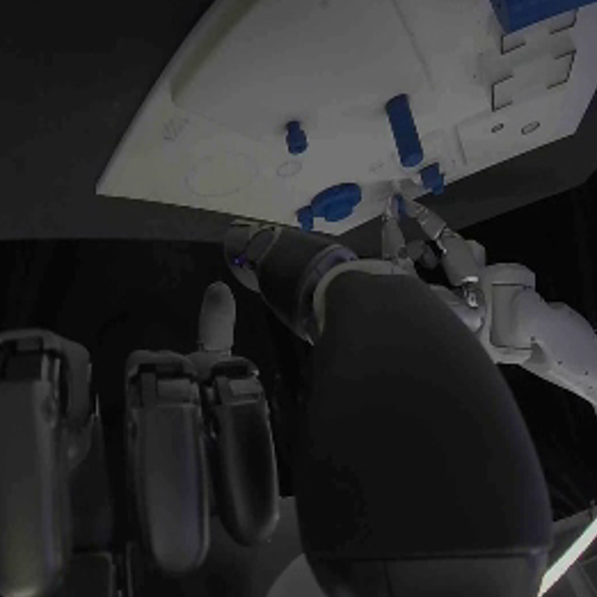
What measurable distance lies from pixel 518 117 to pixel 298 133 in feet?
0.751

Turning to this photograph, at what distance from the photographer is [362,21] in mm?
122

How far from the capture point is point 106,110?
0.146 m

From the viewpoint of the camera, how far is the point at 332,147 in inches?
10.01

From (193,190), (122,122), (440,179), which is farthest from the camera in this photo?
(440,179)

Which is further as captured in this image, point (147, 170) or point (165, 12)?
point (147, 170)

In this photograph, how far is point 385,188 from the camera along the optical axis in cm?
37.7

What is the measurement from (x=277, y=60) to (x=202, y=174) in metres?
0.122

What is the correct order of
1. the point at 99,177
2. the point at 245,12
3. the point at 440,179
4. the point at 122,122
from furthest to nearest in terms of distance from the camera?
the point at 440,179, the point at 99,177, the point at 122,122, the point at 245,12

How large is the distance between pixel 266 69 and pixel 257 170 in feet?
0.405

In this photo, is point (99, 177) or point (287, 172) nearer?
point (99, 177)

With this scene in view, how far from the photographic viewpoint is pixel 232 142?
8.25 inches

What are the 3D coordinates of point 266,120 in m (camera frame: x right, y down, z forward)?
(-0.019, -0.087, 0.175)

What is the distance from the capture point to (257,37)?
0.117m

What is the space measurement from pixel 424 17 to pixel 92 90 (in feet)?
0.599

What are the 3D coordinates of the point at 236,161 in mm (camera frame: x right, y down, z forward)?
(-48, -88, 234)

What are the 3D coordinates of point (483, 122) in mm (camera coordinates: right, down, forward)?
(174, -133, 244)

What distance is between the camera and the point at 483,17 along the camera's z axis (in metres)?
0.137

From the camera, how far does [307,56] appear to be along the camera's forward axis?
135 millimetres

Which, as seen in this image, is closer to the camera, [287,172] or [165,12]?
[165,12]

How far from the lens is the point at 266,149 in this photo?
232mm

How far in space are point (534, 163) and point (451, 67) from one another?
1.137 ft

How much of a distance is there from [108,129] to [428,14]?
7.64 inches
